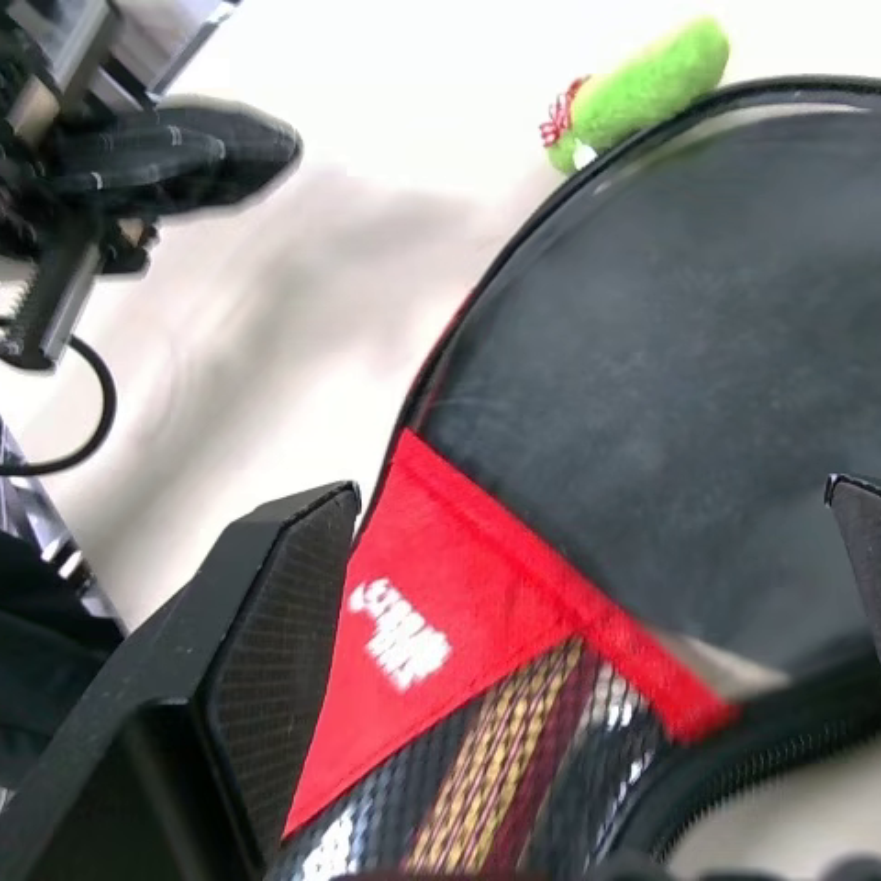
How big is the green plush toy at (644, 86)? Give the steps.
True size ≈ 6.8 cm
Opposite edges: (543, 144), (725, 41)
Apparent size = √((725 - 543)² + (144 - 41)²) = 209 px
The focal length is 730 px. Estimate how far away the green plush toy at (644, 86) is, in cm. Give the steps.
Distance = focal length · true size / apparent size = 730 · 6.8 / 209 = 23.8 cm
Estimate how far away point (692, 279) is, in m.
0.21
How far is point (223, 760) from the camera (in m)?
0.06
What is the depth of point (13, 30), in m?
0.20
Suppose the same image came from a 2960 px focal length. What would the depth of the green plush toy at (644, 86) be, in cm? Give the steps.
Distance = focal length · true size / apparent size = 2960 · 6.8 / 209 = 96.3 cm
